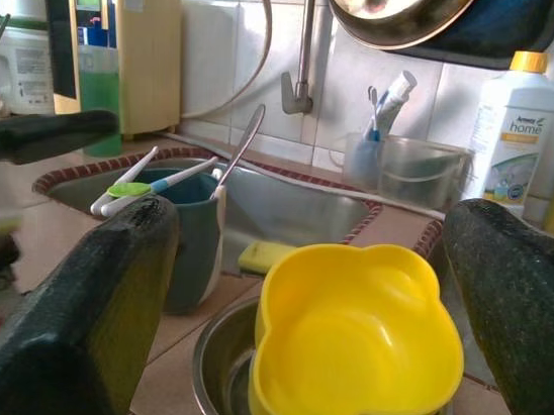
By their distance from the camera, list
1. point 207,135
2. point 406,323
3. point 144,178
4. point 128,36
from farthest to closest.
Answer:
point 207,135 → point 128,36 → point 144,178 → point 406,323

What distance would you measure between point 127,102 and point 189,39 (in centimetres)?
20.6

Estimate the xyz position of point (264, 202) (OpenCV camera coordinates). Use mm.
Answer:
(-22, -10, 718)

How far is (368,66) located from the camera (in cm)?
65.5

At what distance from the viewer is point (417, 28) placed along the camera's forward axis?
0.55 meters

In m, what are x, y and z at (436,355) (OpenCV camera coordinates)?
(0.087, 0.081, 0.222)

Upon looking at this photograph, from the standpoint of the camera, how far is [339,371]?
0.770 ft

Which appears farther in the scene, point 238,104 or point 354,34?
point 238,104

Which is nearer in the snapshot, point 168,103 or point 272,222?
point 272,222

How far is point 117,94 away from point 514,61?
57.9 centimetres

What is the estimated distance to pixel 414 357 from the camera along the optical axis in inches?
9.26

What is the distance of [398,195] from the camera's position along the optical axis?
22.49 inches

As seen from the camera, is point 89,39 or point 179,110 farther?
point 179,110

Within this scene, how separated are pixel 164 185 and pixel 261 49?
54.3 centimetres

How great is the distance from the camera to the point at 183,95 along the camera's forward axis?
860mm

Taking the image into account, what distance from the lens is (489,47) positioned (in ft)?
1.74

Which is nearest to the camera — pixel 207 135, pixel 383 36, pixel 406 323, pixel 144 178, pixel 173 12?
pixel 406 323

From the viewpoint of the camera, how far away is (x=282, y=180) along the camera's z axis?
68.4 centimetres

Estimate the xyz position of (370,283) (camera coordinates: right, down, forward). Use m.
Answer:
(0.061, 0.049, 0.264)

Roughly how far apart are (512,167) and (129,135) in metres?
0.63

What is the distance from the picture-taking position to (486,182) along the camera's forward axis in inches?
20.42

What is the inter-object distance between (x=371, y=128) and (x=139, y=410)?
0.49 m

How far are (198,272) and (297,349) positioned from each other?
10.0 cm
